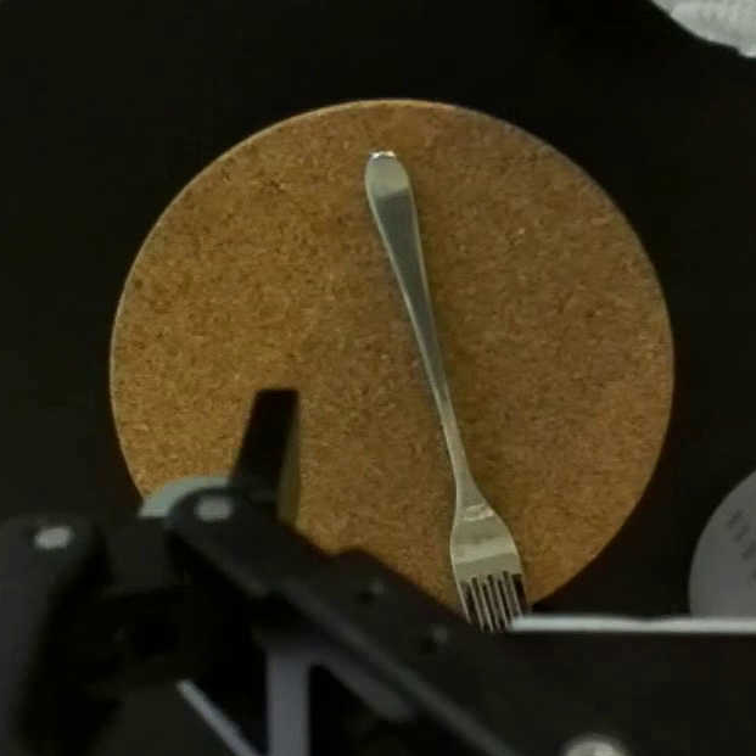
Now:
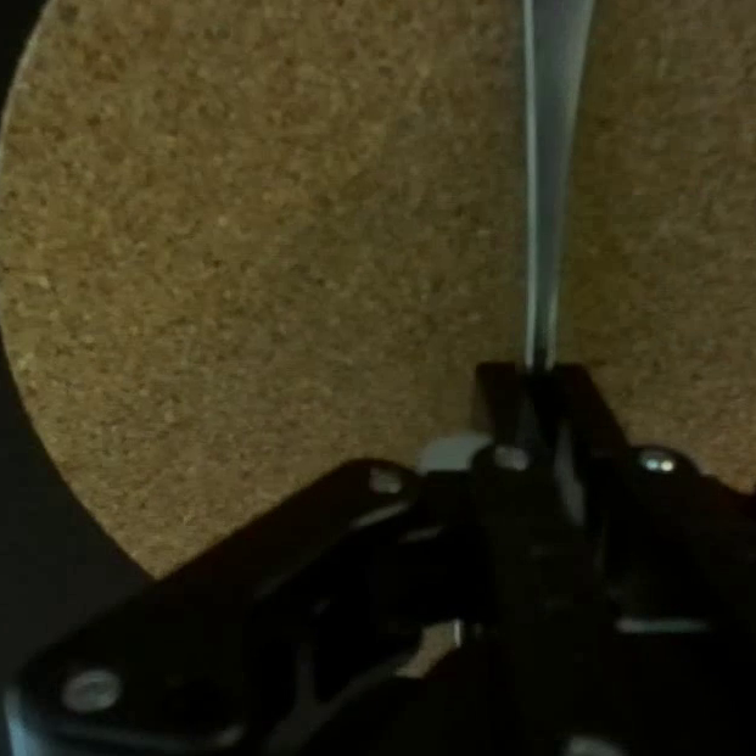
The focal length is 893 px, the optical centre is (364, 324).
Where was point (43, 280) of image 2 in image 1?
[144, 427]
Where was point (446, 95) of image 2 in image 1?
[346, 287]
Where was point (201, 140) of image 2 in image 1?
[218, 335]
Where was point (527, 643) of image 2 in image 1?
on the gripper
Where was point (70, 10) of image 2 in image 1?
[138, 282]
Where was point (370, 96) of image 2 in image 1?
[304, 296]
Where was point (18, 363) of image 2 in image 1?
[137, 476]
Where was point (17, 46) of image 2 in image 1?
[114, 305]
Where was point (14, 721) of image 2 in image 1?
on the gripper
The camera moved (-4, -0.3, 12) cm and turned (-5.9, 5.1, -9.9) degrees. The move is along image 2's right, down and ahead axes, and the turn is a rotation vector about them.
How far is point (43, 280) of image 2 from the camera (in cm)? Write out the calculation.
In image 1: (144, 427)
Lens distortion: small
Without the rotation = (144, 427) rotated by (5.9, -5.1, 9.9) degrees = (52, 289)
Parallax in x = 52 − 43 = 9 px, too small to triangulate
Depth by eye ≈ 16.1 cm
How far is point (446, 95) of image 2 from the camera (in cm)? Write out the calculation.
In image 1: (346, 287)
Lens distortion: small
Without the rotation = (346, 287) rotated by (5.9, -5.1, 9.9) degrees = (281, 185)
Parallax in x = 281 − 446 = -165 px
Pixels from centre = 281 − 364 = -83 px
Depth = (focal length × move right − pixels from centre × move ahead) ÷ parallax = (893 × (-4) − (-83) × 12) ÷ (-165) = (-3572 − (-996)) ÷ (-165) = -2576 ÷ (-165) = 15.6 cm
